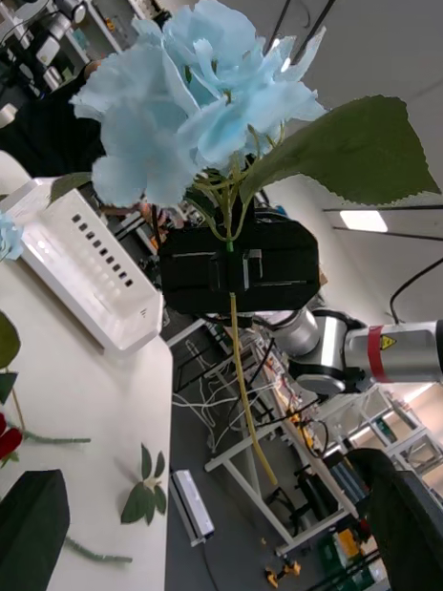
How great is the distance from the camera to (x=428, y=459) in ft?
14.32

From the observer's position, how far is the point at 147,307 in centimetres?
91.9

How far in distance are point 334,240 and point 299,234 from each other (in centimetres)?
553.5

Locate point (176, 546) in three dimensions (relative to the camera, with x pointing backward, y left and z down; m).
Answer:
(-1.885, 0.230, 1.278)

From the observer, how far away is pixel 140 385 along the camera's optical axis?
82.4 cm

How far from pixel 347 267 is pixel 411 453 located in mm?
2661

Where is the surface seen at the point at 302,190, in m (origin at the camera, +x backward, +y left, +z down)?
(-5.244, -1.130, -1.476)

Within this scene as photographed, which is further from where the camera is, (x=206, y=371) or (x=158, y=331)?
(x=206, y=371)

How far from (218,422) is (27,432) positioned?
129.16 inches

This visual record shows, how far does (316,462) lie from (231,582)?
3.139 ft

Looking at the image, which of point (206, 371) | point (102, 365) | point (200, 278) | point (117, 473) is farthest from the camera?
point (206, 371)

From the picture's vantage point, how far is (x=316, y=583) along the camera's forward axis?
127.12 inches

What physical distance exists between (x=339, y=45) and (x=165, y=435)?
12.280 ft

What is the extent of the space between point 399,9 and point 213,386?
3609 mm

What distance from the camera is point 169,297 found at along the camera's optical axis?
0.928ft

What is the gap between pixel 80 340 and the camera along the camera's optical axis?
0.71m

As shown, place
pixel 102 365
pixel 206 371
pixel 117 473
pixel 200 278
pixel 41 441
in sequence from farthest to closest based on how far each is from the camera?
1. pixel 206 371
2. pixel 102 365
3. pixel 117 473
4. pixel 41 441
5. pixel 200 278

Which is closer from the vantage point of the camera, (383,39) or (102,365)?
(102,365)

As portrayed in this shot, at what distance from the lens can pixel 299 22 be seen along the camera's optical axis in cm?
358.2

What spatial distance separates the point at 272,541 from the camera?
2.99 m

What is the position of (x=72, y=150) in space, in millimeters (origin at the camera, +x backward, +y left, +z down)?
(-1376, 552, -538)

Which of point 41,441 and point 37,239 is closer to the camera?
point 41,441

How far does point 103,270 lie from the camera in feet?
3.11
